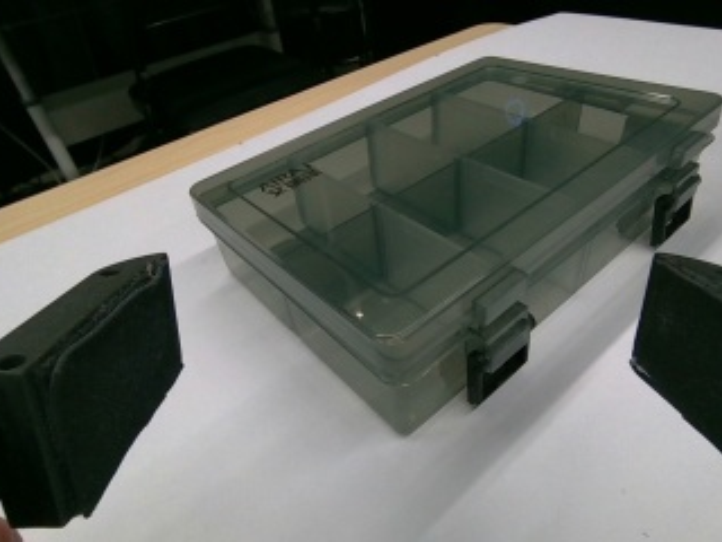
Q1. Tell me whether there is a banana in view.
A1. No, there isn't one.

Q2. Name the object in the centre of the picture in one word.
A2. Box

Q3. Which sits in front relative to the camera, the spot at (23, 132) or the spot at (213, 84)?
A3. The spot at (213, 84) sits closer.

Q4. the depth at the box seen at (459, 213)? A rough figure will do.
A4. It's roughly 23 centimeters from the lens.

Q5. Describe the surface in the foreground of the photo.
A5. It is a smooth white surface, with a strip of light wood visible along its far left edge.

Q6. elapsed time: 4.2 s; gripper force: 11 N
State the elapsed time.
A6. The elapsed time is 4.2 s.

